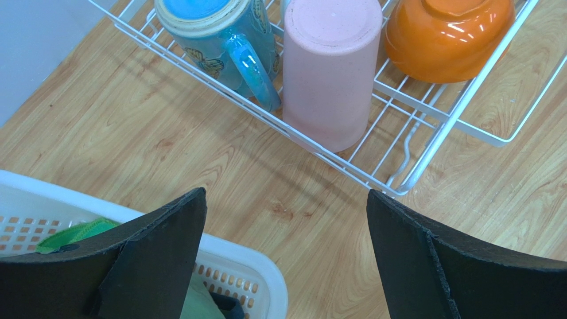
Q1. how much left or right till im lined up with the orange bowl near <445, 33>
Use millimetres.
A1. Around 136 mm right.

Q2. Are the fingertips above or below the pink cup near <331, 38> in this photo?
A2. In the photo, the fingertips are below the pink cup near <331, 38>.

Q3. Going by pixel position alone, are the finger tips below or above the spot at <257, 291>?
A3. In the 2D image, the finger tips are above the spot at <257, 291>.

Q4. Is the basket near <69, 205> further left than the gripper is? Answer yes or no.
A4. yes

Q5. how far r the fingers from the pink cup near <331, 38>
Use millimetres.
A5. 101 mm away.

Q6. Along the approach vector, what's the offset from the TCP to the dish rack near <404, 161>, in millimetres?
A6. 125 mm ahead.

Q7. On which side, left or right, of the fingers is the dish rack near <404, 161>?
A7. I'm going with right.

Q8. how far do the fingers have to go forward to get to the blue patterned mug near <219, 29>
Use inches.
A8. The blue patterned mug near <219, 29> is 5.3 in ahead.

